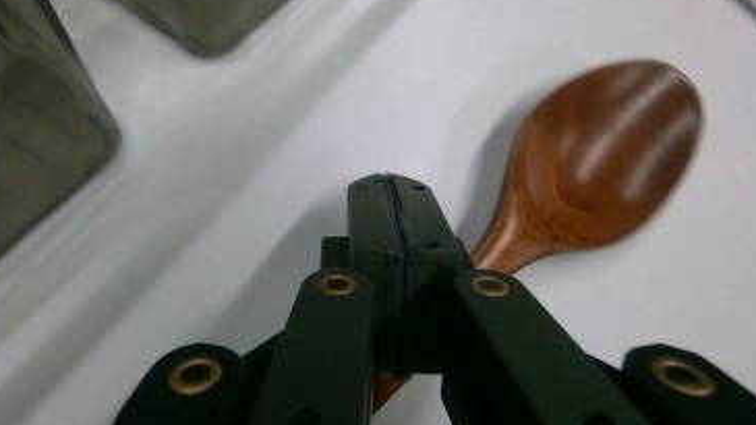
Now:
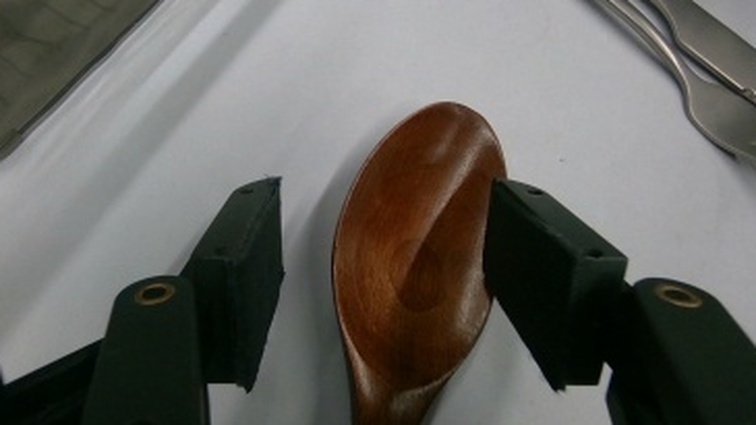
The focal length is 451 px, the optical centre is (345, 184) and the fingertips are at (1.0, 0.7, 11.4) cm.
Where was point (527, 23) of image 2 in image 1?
[670, 0]
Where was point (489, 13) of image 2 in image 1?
out of view
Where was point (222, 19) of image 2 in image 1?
out of view
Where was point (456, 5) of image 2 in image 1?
out of view
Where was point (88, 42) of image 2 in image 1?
out of view
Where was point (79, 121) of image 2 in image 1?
[288, 32]
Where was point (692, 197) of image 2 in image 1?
out of view
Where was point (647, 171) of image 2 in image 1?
out of view
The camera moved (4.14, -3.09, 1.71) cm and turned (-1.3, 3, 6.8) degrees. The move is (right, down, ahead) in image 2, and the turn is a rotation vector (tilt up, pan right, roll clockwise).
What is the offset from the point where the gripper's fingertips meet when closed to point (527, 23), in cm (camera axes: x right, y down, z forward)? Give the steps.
Same point in image 1: (670, 0)
Lens distortion: small
Corrected for the turn = (670, 0) rotated by (1.3, -3, -6.8) degrees = (615, -41)
Shift in x = 615 − 527 = 88 px
Pixels from centre = 615 − 345 = 270 px
Depth = (focal length × move right − pixels from centre × move ahead) / shift = (451 × 4.14 − 270 × 1.71) / 88 = (1867.14 − 461.7) / 88 = 1405.44 / 88 = 16.0 cm
Right of the camera = (x − centre x) × depth / focal length = (527 − 345) × 16.0 / 451 = 6.5 cm
Down from the camera = (y − centre y) × depth / focal length = (23 − 184) × 16.0 / 451 = -5.7 cm
From the fingertips = (right, down, depth) − fingertips = (6.5, -5.7, 16.0) − (1.0, 0.7, 11.4) = (5.5, -6.4, 4.6) cm
Would closing now pinch that exact spot? no
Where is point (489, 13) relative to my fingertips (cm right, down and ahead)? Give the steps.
Same point in image 1: out of view, so can't triangulate
Depth by eye ≈ 15.7 cm
Right of the camera = (x − centre x) × depth / focal length = (489 − 345) × 15.7 / 451 = 5.0 cm
Down from the camera = (y − centre y) × depth / focal length = (13 − 184) × 15.7 / 451 = -6.0 cm
From the fingertips = (right, down, depth) − fingertips = (5.0, -6.0, 15.7) − (1.0, 0.7, 11.4) = (4.0, -6.7, 4.3) cm
Would closing now pinch that exact spot? no
